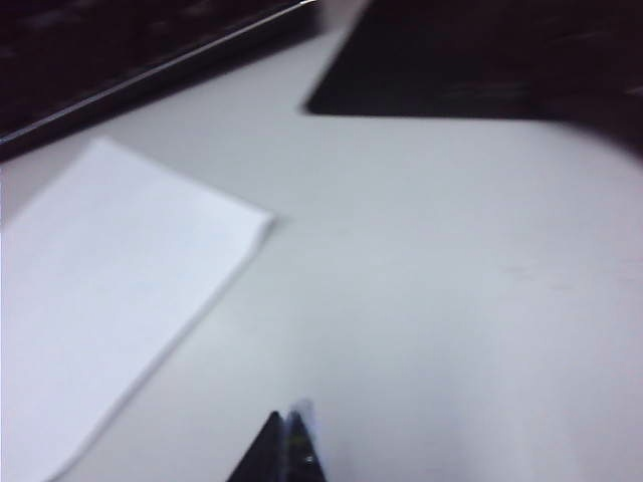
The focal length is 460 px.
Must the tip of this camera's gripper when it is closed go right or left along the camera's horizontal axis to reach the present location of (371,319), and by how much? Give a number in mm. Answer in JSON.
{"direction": "right", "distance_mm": 28}

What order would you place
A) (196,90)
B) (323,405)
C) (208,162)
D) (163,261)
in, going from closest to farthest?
(323,405) < (163,261) < (208,162) < (196,90)

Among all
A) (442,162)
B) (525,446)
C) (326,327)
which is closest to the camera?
(525,446)

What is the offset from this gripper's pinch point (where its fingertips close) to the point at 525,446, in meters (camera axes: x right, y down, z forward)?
(0.074, 0.031, 0.055)

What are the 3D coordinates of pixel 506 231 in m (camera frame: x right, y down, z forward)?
(0.079, -0.004, 0.200)

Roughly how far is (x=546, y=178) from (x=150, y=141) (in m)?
0.271

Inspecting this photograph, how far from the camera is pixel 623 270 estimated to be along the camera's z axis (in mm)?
174

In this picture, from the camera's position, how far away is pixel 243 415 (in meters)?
0.189

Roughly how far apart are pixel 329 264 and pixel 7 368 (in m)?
0.187

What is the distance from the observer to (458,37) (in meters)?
0.288

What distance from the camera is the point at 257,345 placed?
8.12 inches

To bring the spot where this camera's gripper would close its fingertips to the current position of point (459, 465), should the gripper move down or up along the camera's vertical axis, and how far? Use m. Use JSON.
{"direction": "down", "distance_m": 0.038}

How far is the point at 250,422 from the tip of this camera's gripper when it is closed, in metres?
0.100

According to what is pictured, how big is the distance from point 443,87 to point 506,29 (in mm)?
56

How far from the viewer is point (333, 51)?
33.6 cm

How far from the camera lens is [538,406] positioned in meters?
0.156

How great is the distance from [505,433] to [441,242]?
84mm

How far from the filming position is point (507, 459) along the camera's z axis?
150 mm

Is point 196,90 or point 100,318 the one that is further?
point 196,90

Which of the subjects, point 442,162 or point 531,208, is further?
point 442,162

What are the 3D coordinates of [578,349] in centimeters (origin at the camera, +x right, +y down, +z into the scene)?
(8.9, 3.9, 16.3)

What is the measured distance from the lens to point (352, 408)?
0.578 ft

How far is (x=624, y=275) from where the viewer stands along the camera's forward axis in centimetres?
17.3

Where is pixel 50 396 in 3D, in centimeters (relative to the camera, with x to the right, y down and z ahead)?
(-13.7, 7.8, 22.8)

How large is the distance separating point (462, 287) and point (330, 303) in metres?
0.058

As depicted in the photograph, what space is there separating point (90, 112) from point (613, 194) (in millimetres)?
376
